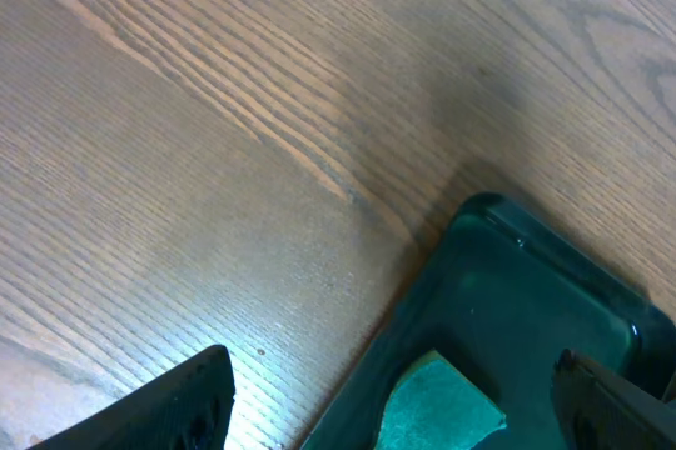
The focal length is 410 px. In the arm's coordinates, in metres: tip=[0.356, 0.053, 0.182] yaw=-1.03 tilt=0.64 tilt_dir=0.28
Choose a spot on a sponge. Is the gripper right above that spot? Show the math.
Sponge: pixel (442, 416)
Going straight down, the gripper lands at: (338, 316)
Gap right in the image ≈ 0.064 m
Gap up in the image ≈ -0.061 m
Image right, in the arm's axes = (cos(yaw), sin(yaw)) = (cos(-1.03), sin(-1.03)) = (0.515, -0.857)
Image up, in the arm's axes = (-sin(yaw), cos(yaw)) = (0.857, 0.515)
Move = gap right × image right + gap up × image up = 0.064 × (0.515, -0.857) + (-0.061) × (0.857, 0.515) = (-0.019, -0.086) m
Target = tip + move = (0.356, 0.053) + (-0.019, -0.086) = (0.337, -0.033) m
Length of the move = √((-0.019)² + (-0.086)²) = 0.088 m
Lined up (within 0.02 m)? 0.088 ≥ 0.02, so no
